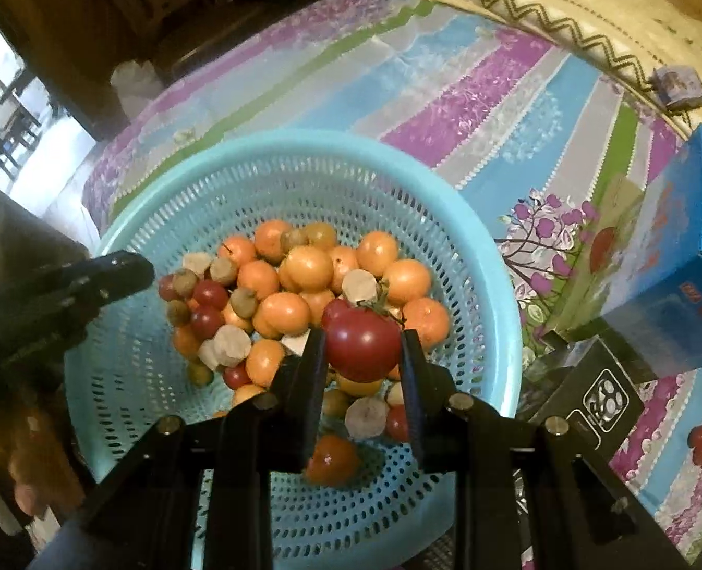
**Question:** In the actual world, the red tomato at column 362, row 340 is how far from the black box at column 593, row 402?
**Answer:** about 16.2 cm

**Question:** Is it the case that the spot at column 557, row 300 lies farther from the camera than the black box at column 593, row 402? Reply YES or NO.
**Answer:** YES

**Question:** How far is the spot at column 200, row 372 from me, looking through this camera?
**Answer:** about 26.8 cm

